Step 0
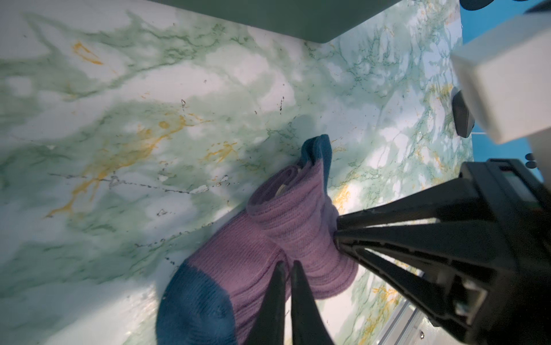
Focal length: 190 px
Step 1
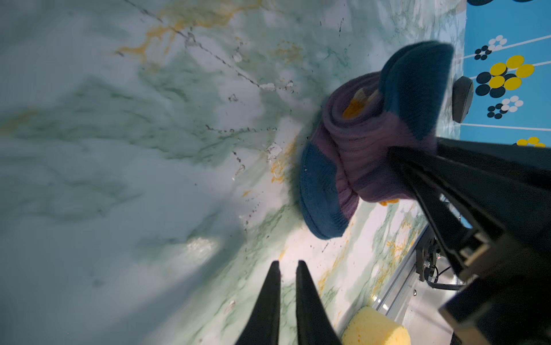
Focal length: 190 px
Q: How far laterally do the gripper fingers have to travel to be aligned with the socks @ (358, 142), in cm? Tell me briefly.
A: I'd say 4.6 centimetres to the right.
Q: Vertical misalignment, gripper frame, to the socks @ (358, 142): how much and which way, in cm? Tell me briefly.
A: Target offset 4.2 centimetres up.
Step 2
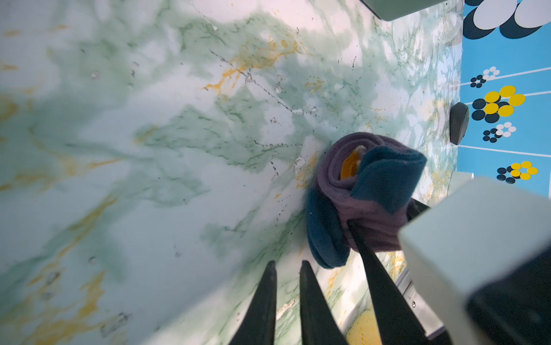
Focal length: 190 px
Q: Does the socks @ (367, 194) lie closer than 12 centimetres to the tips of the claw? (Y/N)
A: Y.
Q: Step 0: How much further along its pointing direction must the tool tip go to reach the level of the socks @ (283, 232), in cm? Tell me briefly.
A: 2.6 centimetres.
